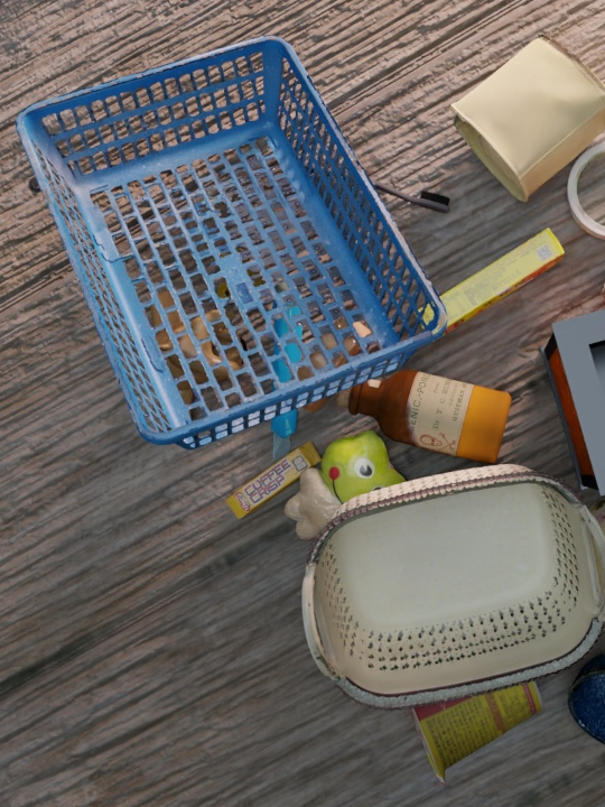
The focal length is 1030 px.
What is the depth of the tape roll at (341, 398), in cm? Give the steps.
Edges: (361, 322), (307, 412)
Real span ≈ 9.7 cm
Span in pixels = √((361 − 307)² + (412 − 322)²) = 105 px
Depth = focal length × real span ÷ span in pixels = 1030 × 9.7 ÷ 105 = 95.2 cm
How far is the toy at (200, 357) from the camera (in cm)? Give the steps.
Edges: (164, 287), (214, 411)
Real span ≈ 12.3 cm
Span in pixels = √((214 − 164)² + (411 − 287)²) = 134 px
Depth = focal length × real span ÷ span in pixels = 1030 × 12.3 ÷ 134 = 94.5 cm
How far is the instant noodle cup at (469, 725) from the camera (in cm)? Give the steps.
Edges: (423, 743), (541, 707)
Real span ≈ 11.1 cm
Span in pixels = √((541 − 423)² + (743 − 707)²) = 123 px
Depth = focal length × real span ÷ span in pixels = 1030 × 11.1 ÷ 123 = 93.0 cm
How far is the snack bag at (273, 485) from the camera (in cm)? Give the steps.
Edges: (231, 510), (316, 450)
Real span ≈ 9.9 cm
Span in pixels = √((316 − 231)² + (510 − 450)²) = 104 px
Depth = focal length × real span ÷ span in pixels = 1030 × 9.9 ÷ 104 = 98.0 cm
